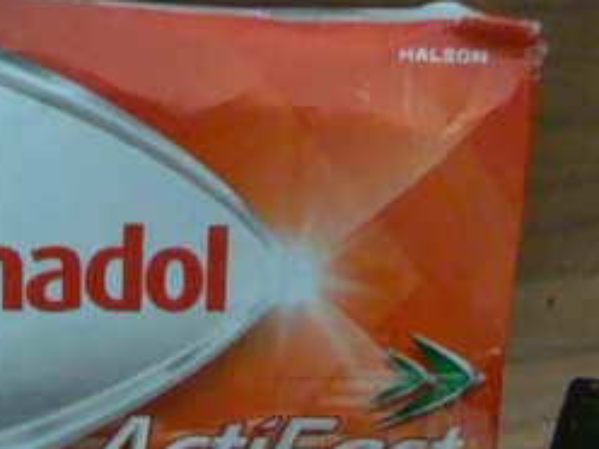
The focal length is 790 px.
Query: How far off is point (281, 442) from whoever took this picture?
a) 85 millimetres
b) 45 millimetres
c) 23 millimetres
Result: a
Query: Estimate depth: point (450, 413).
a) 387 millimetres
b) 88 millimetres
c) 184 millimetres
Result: b
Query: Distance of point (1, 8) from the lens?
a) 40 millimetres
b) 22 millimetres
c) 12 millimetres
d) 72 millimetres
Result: d
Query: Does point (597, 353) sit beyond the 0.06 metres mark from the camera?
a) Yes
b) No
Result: a
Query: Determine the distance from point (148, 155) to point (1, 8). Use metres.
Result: 0.020 metres.
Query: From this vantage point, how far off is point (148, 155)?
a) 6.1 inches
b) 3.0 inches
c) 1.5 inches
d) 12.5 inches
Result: b
